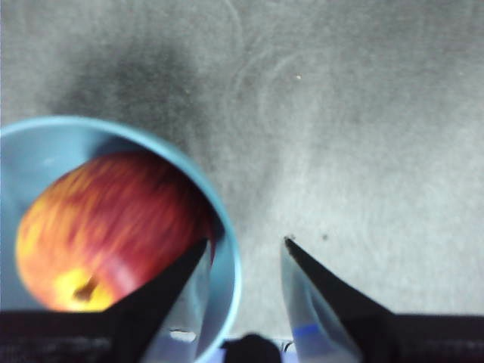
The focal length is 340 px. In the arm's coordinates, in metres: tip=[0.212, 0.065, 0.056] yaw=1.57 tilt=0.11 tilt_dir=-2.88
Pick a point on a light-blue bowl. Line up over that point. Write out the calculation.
Light-blue bowl: at (42, 147)
Where the gripper would land: (250, 203)
Offset right in the picture: about -0.089 m
Offset up in the picture: about 0.033 m
Picture right, in the arm's axes = (cos(yaw), sin(yaw)) = (cos(1.57), sin(1.57)) = (0.001, 1.000)
Picture up, in the arm's axes = (-sin(yaw), cos(yaw)) = (-1.000, 0.001)
Move = offset right * picture right + offset up * picture up = -0.089 * (0.001, 1.000) + 0.033 * (-1.000, 0.001) = (-0.033, -0.089) m
New position = tip + move = (0.212, 0.065) + (-0.033, -0.089) = (0.179, -0.024) m
Length of the move = sqrt((-0.033)^2 + (-0.089)^2) = 0.095 m
Lined up before the move (within 0.02 m)? 0.095 >= 0.02, so no
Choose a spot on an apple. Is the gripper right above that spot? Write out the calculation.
Apple: at (111, 223)
Where the gripper would land: (250, 203)
Offset right in the picture: about -0.045 m
Offset up in the picture: about 0.016 m, after correcting for the viewing angle (in raw pixels, the point is below the landing spot)
Picture right, in the arm's axes = (cos(yaw), sin(yaw)) = (cos(1.57), sin(1.57)) = (0.001, 1.000)
Picture up, in the arm's axes = (-sin(yaw), cos(yaw)) = (-1.000, 0.001)
Move = offset right * picture right + offset up * picture up = -0.045 * (0.001, 1.000) + 0.016 * (-1.000, 0.001) = (-0.016, -0.045) m
New position = tip + move = (0.212, 0.065) + (-0.016, -0.045) = (0.196, 0.020) m
Length of the move = sqrt((-0.016)^2 + (-0.045)^2) = 0.048 m
Lined up (within 0.02 m)? 0.048 >= 0.02, so no
